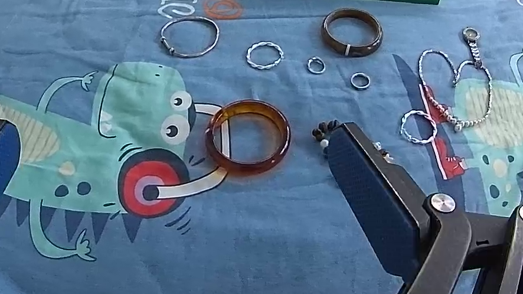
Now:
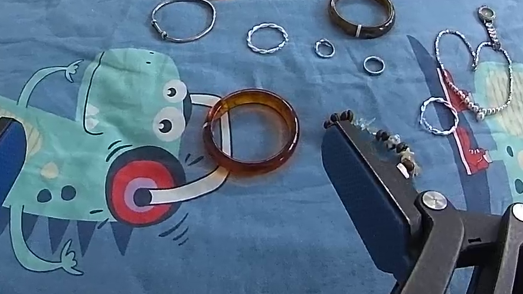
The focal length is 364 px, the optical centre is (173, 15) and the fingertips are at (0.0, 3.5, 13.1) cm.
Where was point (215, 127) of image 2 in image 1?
[216, 133]
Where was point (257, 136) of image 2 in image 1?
[253, 141]
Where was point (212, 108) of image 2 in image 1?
[214, 116]
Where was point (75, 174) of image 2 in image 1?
[90, 172]
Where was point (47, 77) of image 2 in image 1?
[64, 86]
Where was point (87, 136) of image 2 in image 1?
[100, 139]
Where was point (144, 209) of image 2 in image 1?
[152, 203]
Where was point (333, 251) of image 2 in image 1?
[320, 244]
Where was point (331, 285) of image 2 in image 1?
[317, 274]
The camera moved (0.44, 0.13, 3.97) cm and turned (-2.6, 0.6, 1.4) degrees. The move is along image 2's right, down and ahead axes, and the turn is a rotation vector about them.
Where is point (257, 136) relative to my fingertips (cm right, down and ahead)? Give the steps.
Same point in image 1: (253, 141)
Lens distortion: too large to triangulate
Estimated depth ≈ 27.3 cm
Right of the camera ≈ 6.7 cm
Down from the camera ≈ 9.6 cm
Offset = (right, down, depth) - fingertips = (6.7, 9.6, 27.3) - (0.0, 3.5, 13.1) = (6.7, 6.1, 14.2) cm
Would closing now pinch that exact spot? no
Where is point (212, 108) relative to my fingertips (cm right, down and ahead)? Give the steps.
Same point in image 1: (214, 116)
Lens distortion: too large to triangulate
Estimated depth ≈ 28.9 cm
Right of the camera ≈ 3.2 cm
Down from the camera ≈ 7.6 cm
Offset = (right, down, depth) - fingertips = (3.2, 7.6, 28.9) - (0.0, 3.5, 13.1) = (3.2, 4.1, 15.8) cm
Would closing now pinch that exact spot? no
